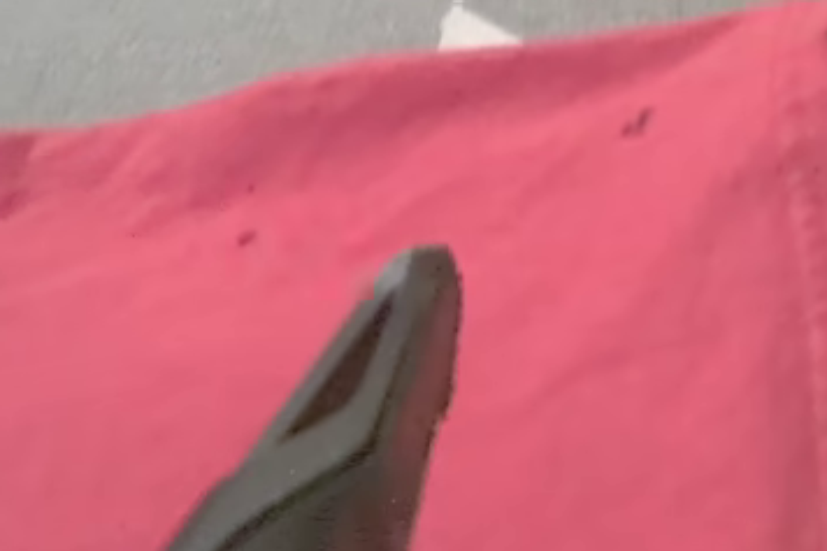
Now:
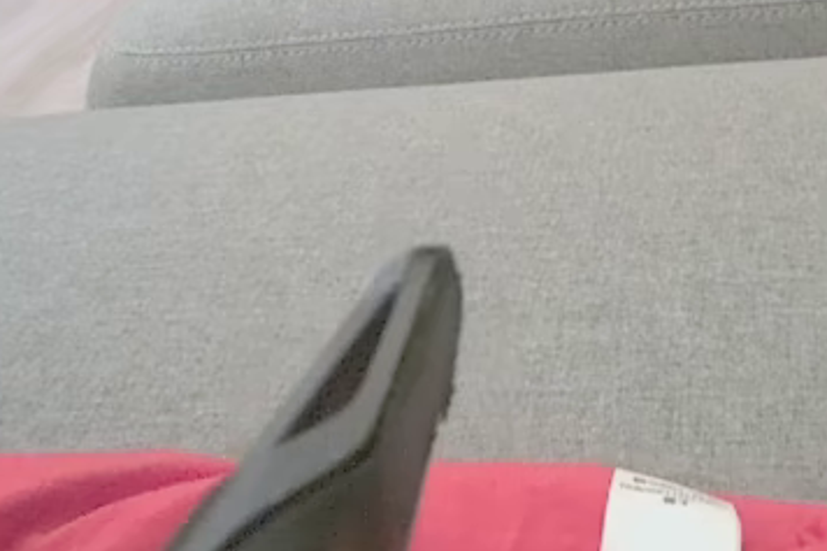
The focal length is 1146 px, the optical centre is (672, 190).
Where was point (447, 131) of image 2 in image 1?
out of view
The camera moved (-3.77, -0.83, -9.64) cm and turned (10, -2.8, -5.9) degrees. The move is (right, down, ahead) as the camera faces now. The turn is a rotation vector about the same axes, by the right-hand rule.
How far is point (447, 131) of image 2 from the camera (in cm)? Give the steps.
Match in image 1: out of view, so can't triangulate
Depth ≈ 44.2 cm
